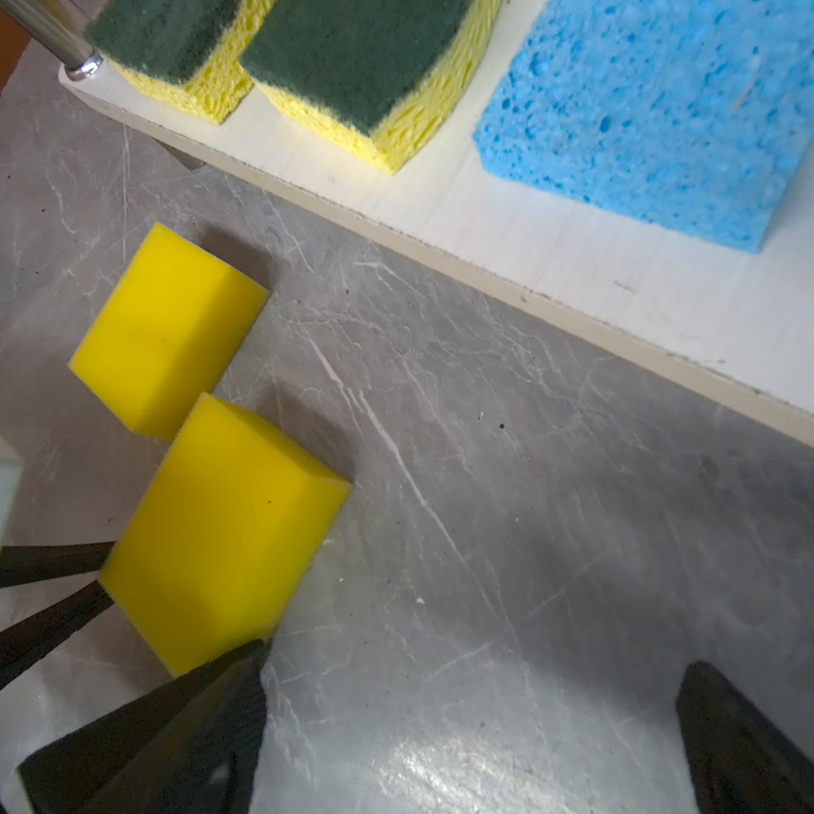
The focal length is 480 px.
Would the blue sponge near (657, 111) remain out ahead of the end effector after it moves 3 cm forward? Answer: Yep.
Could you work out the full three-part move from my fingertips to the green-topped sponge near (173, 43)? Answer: 10.4 cm to the left; 12.1 cm up; 14.5 cm forward.
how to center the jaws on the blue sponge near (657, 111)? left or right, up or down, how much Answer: 4.2 cm to the right; 9.6 cm up.
